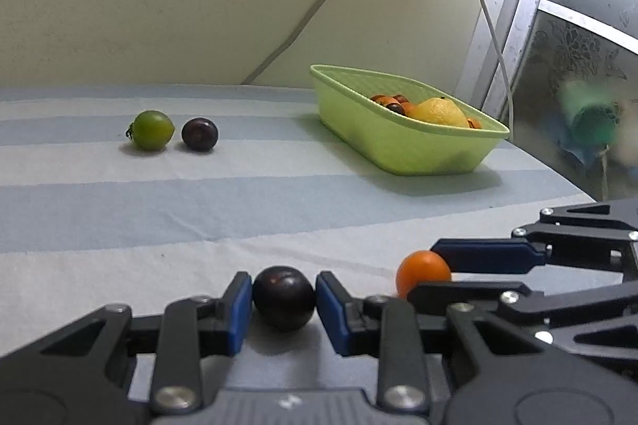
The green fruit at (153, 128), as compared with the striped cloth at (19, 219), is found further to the right in the image.
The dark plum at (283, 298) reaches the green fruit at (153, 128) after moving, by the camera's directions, 9.3 cm to the left, 8.5 cm up and 11.4 cm forward.
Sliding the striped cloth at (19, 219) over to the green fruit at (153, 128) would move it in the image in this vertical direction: up.
